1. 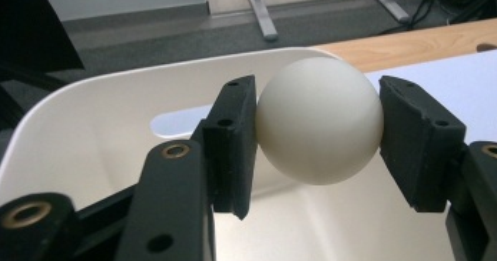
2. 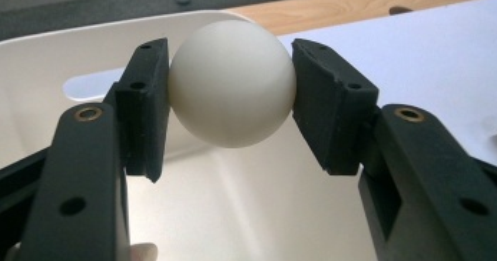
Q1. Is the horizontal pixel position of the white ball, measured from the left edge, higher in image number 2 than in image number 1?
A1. no

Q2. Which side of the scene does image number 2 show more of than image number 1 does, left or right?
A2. right

